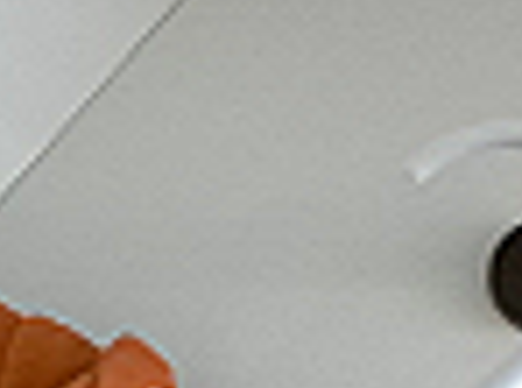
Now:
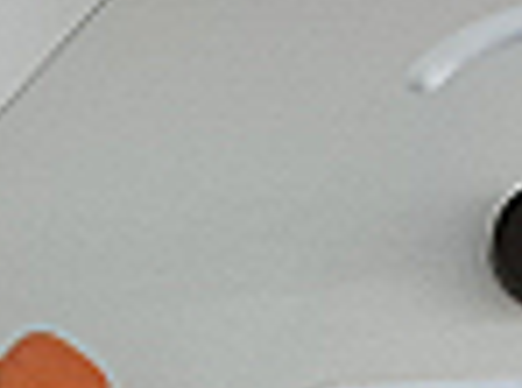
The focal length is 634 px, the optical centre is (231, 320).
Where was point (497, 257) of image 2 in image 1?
[493, 276]
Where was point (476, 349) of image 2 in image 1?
[461, 353]
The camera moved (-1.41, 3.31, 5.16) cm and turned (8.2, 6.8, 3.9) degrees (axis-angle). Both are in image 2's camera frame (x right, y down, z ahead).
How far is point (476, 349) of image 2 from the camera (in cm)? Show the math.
In image 1: (461, 353)
Lens distortion: small
With the camera's turn undone = (461, 353) rotated by (-8.2, -6.8, -3.9) degrees = (387, 429)
Disparity in x = 387 - 476 = -89 px
Pixels from centre = 387 - 231 = 156 px
Depth = (focal length * move right - pixels from centre * move ahead) / disparity = (634 * (-1.41) - 156 * 5.16) / (-89) = (-893.94 - 804.96) / (-89) = -1698.9 / (-89) = 19.1 cm
